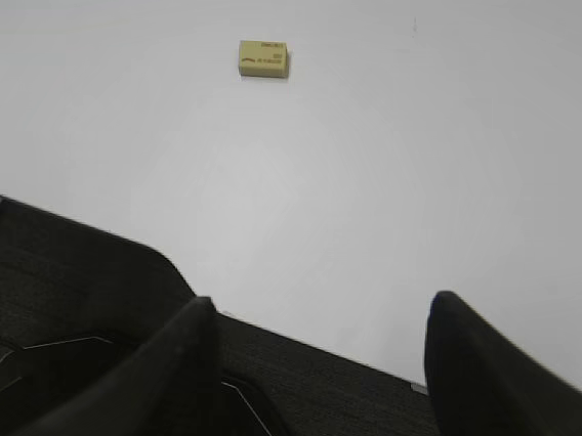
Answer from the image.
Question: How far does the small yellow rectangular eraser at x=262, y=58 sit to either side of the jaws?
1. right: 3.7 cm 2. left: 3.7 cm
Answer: 2.

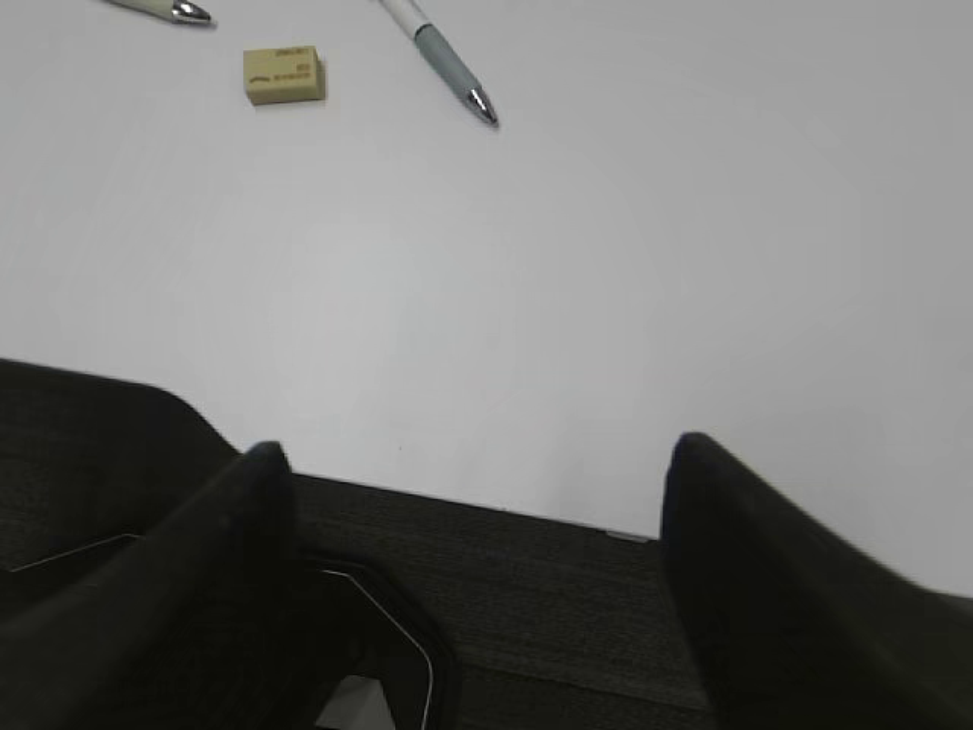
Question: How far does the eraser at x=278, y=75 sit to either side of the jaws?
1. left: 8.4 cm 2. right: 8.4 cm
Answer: 1.

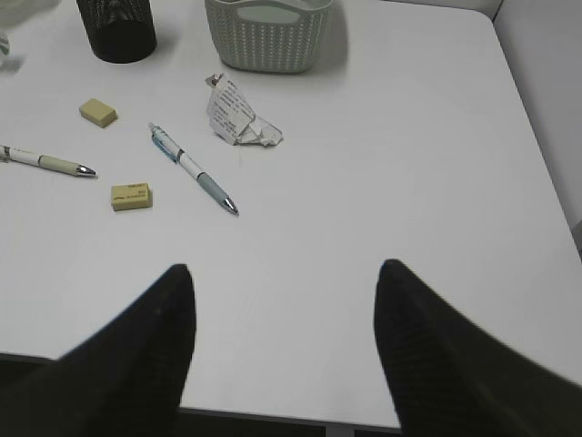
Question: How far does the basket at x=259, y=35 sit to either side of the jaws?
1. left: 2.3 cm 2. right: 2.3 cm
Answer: 1.

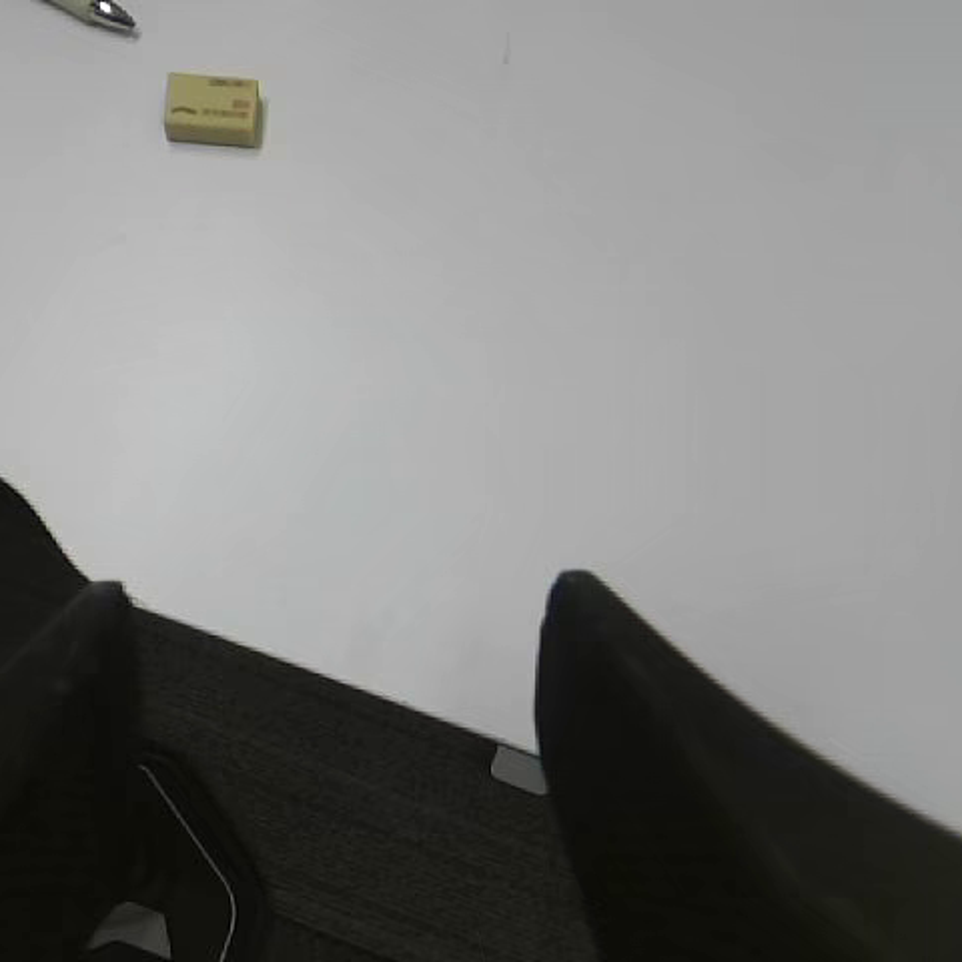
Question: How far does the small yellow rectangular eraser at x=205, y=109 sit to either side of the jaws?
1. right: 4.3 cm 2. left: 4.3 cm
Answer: 2.

